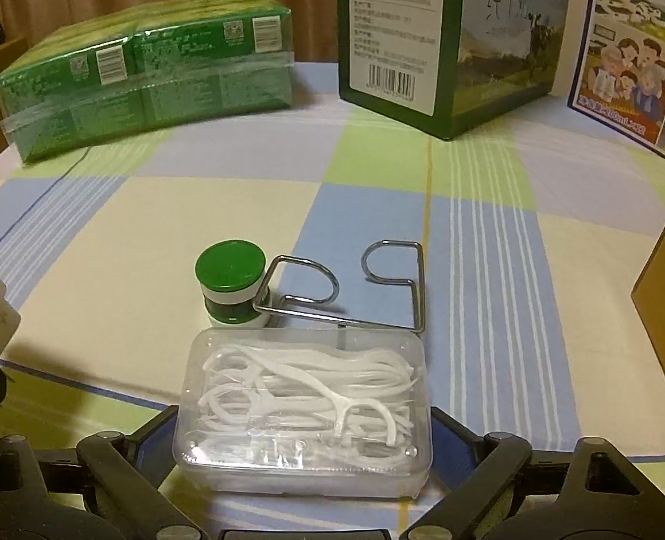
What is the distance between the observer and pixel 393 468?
10.8cm

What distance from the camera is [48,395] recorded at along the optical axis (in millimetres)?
159

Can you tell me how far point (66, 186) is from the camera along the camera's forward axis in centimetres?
28.7

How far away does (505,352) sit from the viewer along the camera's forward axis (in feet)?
0.602

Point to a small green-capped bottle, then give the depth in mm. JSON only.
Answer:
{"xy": [230, 288], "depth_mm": 168}

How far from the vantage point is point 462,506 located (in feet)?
0.205

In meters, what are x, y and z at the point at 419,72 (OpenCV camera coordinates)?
(0.071, -0.158, 0.312)

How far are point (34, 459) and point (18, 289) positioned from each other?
0.637ft

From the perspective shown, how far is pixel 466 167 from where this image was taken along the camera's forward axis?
0.992ft

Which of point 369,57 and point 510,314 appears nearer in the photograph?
point 510,314

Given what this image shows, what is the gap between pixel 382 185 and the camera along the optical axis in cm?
28.0

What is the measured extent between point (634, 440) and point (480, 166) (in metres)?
0.221

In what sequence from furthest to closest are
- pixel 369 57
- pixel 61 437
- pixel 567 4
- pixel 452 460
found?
pixel 567 4 → pixel 369 57 → pixel 61 437 → pixel 452 460

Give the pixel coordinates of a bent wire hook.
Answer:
(389, 281)

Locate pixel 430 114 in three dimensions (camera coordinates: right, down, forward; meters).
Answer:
(0.080, -0.126, 0.327)

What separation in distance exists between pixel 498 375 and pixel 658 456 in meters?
0.092

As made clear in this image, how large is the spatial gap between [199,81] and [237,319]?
0.243m

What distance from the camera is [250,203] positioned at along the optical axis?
26.2 centimetres

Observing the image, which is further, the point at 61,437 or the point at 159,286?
the point at 159,286
